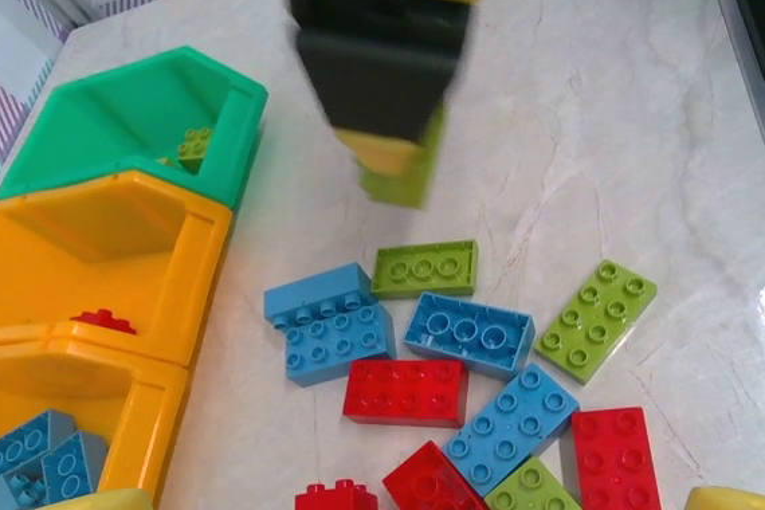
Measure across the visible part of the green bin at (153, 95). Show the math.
Real span ~ 18.7 cm
Edge pixels: (36, 120), (260, 130)
Apparent span = sqrt((260 - 36)**2 + (130 - 120)**2) = 224 px
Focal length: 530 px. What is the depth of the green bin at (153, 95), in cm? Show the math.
Depth = focal length * real span / apparent span = 530 * 18.7 / 224 = 44.2 cm
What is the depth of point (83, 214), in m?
0.382
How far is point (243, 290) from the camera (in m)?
0.376
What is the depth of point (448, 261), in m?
0.316
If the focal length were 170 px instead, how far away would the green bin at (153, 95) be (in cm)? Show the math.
Depth = focal length * real span / apparent span = 170 * 18.7 / 224 = 14.2 cm
